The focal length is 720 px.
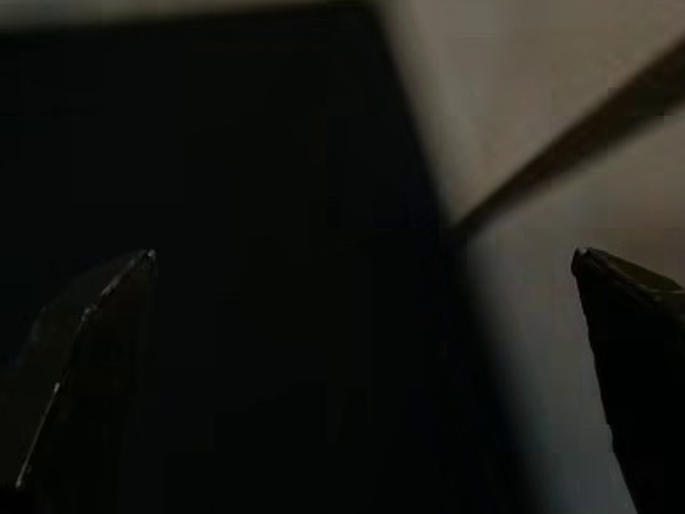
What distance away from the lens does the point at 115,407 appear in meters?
0.09

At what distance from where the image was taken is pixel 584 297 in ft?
0.36

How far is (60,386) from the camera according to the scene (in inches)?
2.99

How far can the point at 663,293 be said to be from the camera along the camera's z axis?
0.292ft

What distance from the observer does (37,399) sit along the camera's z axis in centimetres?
7.4

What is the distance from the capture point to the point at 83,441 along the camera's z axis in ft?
0.26

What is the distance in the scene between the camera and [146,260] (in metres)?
0.11
